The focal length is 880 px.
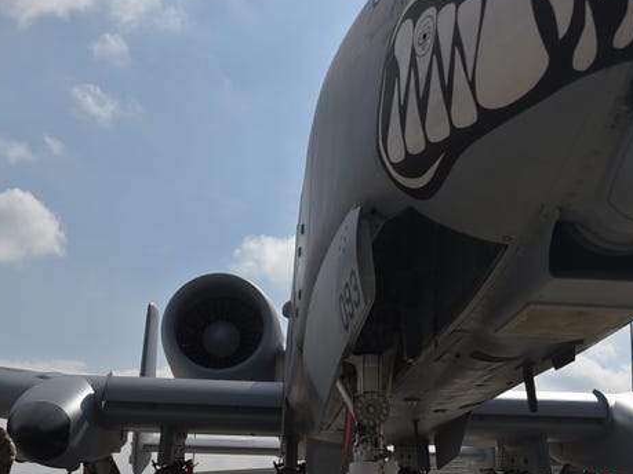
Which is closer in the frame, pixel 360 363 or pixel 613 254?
pixel 613 254

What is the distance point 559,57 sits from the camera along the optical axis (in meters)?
3.29

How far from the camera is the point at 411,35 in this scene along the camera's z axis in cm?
410

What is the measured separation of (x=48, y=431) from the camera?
7.75 metres

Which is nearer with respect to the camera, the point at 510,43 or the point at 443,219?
the point at 510,43

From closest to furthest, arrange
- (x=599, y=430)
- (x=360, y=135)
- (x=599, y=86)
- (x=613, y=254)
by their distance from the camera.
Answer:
(x=599, y=86) < (x=613, y=254) < (x=360, y=135) < (x=599, y=430)

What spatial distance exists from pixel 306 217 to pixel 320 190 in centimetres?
80

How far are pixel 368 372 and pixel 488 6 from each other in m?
2.36

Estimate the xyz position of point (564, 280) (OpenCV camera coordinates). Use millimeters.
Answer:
(1179, 205, 4078)

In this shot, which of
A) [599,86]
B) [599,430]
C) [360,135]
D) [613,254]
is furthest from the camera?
[599,430]

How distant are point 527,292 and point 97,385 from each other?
6140 millimetres

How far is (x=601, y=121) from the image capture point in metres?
3.48

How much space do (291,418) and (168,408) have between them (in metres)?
1.47

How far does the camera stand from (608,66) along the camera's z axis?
325 cm

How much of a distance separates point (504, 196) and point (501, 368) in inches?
75.6

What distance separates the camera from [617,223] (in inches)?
151

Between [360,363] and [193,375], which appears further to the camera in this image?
[193,375]

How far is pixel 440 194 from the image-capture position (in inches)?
163

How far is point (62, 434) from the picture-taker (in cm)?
782

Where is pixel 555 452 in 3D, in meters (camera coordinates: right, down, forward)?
(2.91, 2.64, 10.41)

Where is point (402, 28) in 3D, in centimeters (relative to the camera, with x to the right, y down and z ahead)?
(42, -101, 426)

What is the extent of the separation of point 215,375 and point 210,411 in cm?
107

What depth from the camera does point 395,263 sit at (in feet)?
16.3
